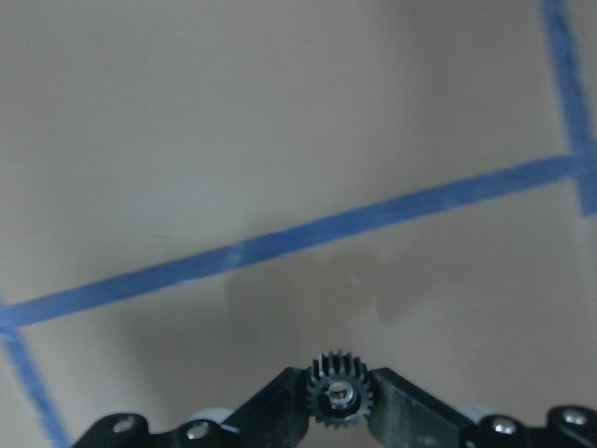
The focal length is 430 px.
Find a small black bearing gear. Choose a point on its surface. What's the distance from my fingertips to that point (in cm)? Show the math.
Where the fingertips would meet: at (334, 380), depth ≈ 16.0 cm
Small black bearing gear: at (339, 385), depth ≈ 13.4 cm
Forward = object depth − fingertip depth = 13.4 − 16.0 = -2.6 cm
Right of the fingertips ≈ -0.1 cm
Down from the fingertips ≈ -0.8 cm
Distance = √(forward² + right² + down²) = √((-2.6)² + (-0.1)² + (-0.8)²) = 2.7 cm
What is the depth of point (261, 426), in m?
0.108
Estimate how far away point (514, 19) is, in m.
0.153
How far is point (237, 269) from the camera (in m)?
0.175
